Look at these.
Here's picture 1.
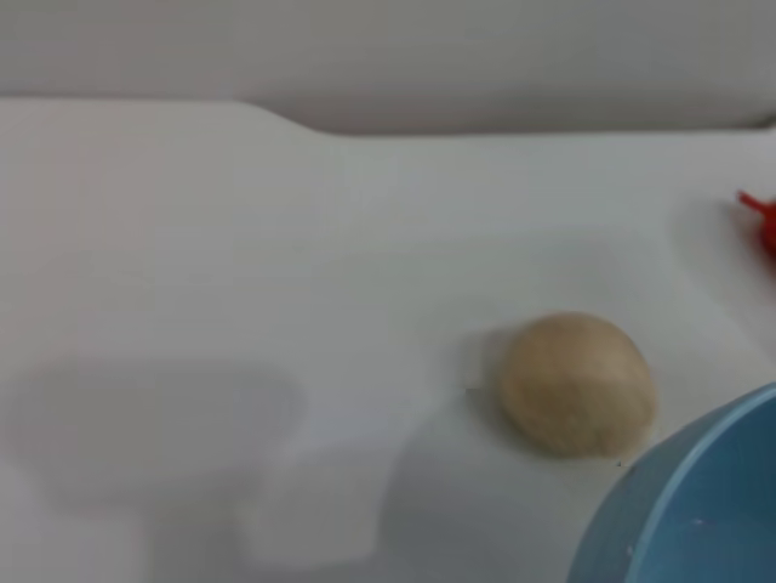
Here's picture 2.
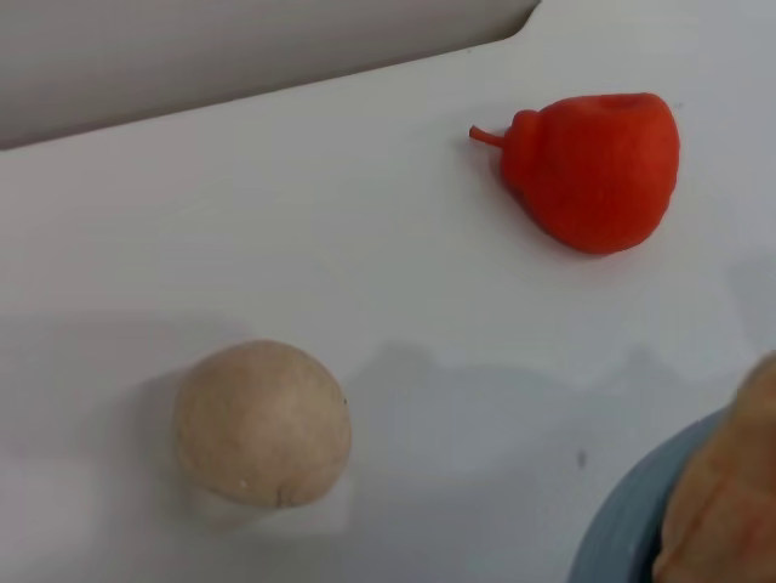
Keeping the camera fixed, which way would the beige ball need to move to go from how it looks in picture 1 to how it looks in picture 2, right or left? left
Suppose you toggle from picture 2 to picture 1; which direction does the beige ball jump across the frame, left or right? right
